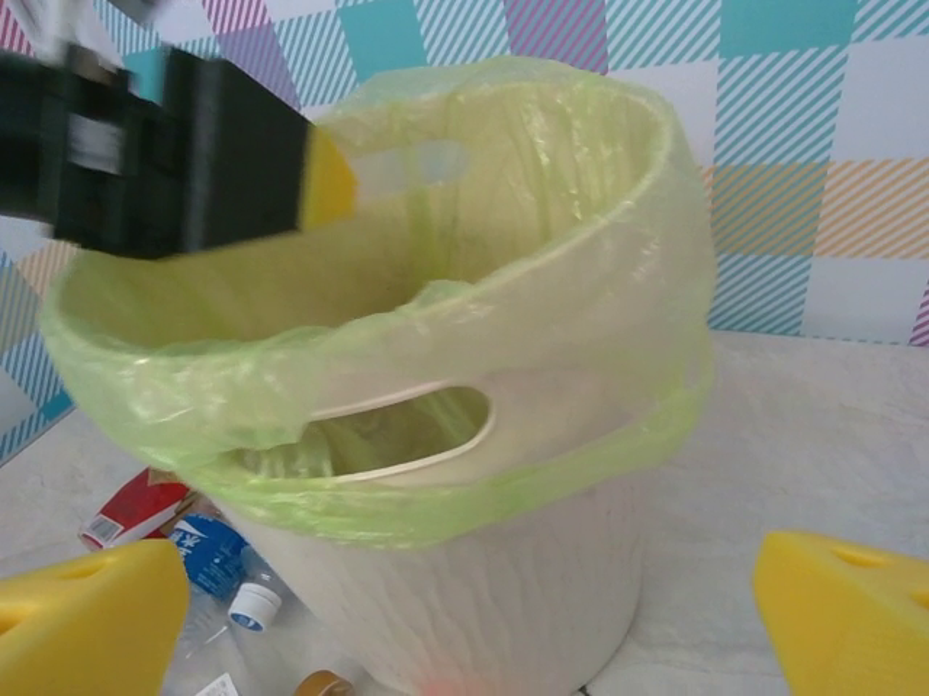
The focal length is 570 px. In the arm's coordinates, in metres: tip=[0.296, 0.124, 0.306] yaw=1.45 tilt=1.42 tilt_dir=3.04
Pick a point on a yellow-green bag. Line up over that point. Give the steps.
Yellow-green bag: pixel (610, 290)
Where the gripper would land: below the picture
Offset right in the picture ≈ 0.041 m
Offset up in the picture ≈ 0.086 m
Picture right, in the arm's axes = (cos(yaw), sin(yaw)) = (cos(1.45), sin(1.45)) = (0.121, 0.993)
Picture up, in the arm's axes = (-sin(yaw), cos(yaw)) = (-0.993, 0.121)
Move = offset right × picture right + offset up × picture up = 0.041 × (0.121, 0.993) + 0.086 × (-0.993, 0.121) = (-0.080, 0.051) m
Target = tip + move = (0.296, 0.124) + (-0.080, 0.051) = (0.216, 0.175) m
Length of the move = √((-0.080)² + 0.051²) = 0.095 m
Already lined up (within 0.02 m)? 0.095 ≥ 0.02, so no
